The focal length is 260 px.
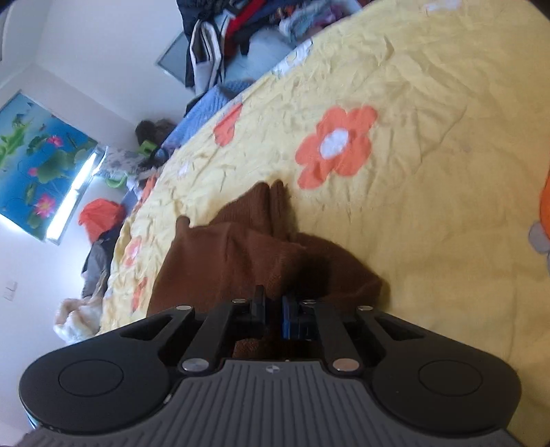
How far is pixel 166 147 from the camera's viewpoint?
3.308 feet

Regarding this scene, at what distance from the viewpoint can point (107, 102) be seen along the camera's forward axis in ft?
7.394

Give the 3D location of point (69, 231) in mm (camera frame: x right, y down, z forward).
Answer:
(-1830, 12, 1764)

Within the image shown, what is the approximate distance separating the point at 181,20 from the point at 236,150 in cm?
223.7

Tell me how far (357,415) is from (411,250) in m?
0.114

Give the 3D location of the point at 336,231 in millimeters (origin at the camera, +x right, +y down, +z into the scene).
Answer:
(45, 1, 178)

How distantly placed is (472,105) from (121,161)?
2658mm

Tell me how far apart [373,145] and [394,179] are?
1.67 inches

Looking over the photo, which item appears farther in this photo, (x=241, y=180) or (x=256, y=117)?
(x=256, y=117)

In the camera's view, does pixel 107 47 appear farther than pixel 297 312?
Yes

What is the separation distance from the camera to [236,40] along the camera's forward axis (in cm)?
141.1

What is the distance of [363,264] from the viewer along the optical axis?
14.7 cm

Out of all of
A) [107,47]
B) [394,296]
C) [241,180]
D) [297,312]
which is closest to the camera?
[297,312]

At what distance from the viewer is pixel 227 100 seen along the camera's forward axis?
819mm

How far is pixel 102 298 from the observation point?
2.283ft

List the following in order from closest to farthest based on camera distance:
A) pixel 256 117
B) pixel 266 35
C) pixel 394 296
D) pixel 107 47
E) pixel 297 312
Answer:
pixel 297 312, pixel 394 296, pixel 256 117, pixel 266 35, pixel 107 47

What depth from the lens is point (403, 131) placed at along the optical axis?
168mm

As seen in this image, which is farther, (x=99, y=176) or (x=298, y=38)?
(x=99, y=176)

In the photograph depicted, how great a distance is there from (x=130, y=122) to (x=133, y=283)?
2.858 m

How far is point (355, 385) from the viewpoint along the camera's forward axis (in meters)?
0.049

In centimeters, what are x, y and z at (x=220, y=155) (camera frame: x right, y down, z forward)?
(-9.2, -13.0, 42.4)

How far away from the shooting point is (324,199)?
0.660ft

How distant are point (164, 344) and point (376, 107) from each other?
235 mm
